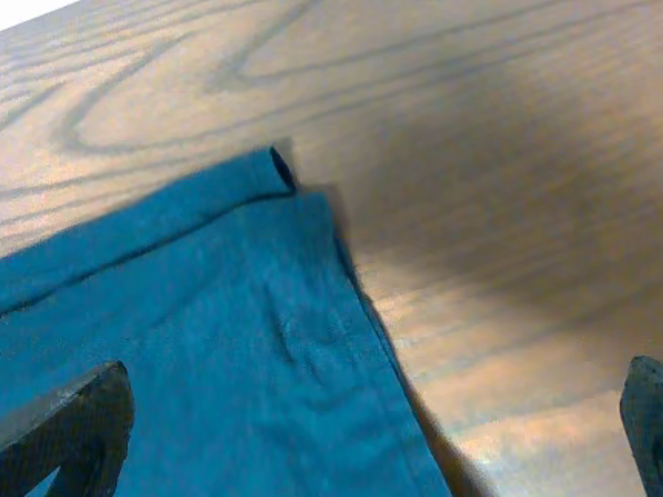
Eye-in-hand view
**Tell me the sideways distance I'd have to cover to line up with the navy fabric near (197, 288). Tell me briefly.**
From here, 9.3 centimeters left.

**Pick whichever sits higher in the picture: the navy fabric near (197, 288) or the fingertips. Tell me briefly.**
In the picture, the navy fabric near (197, 288) appears higher than the fingertips.

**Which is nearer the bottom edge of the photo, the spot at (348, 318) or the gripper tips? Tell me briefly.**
The gripper tips are nearer the bottom of the photo than the spot at (348, 318).

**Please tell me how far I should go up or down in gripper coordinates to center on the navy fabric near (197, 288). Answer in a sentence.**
Go 7.3 centimeters down.

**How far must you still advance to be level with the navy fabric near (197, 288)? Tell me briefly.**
Approx. 15.2 centimeters.

